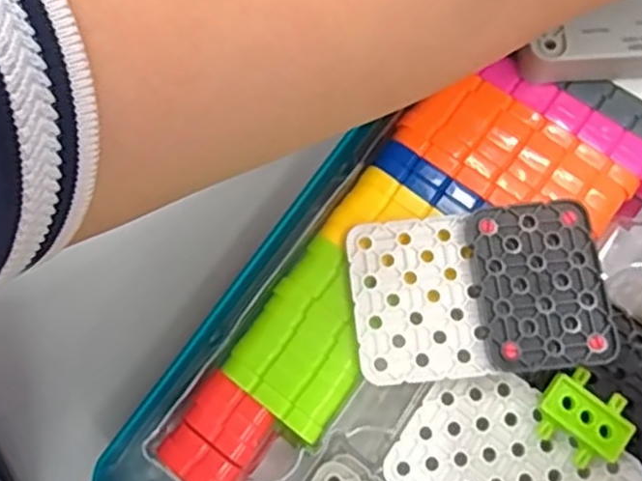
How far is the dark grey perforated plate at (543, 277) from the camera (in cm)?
22.5
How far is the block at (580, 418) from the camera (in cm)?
22.1
